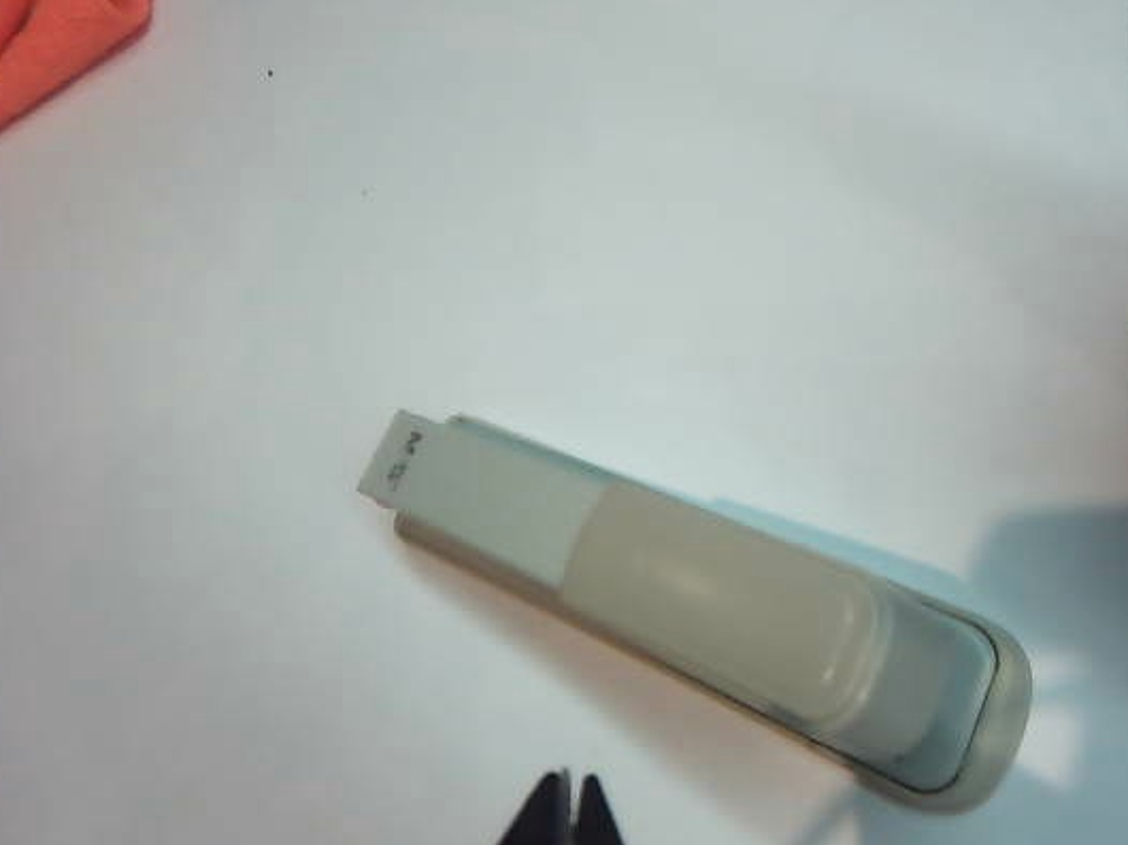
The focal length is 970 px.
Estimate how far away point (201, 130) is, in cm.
38.7
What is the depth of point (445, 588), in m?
0.260
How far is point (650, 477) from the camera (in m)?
0.246
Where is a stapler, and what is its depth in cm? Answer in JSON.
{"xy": [694, 605], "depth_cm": 16.7}
